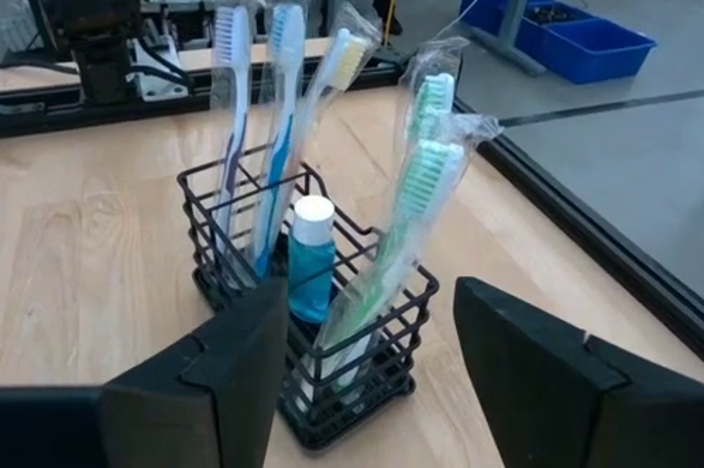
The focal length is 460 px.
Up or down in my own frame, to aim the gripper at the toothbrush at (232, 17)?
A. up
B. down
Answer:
A
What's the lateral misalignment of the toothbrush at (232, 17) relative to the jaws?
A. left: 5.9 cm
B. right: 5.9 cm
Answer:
A
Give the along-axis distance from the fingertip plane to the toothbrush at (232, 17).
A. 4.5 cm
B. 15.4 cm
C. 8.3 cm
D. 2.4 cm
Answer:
B
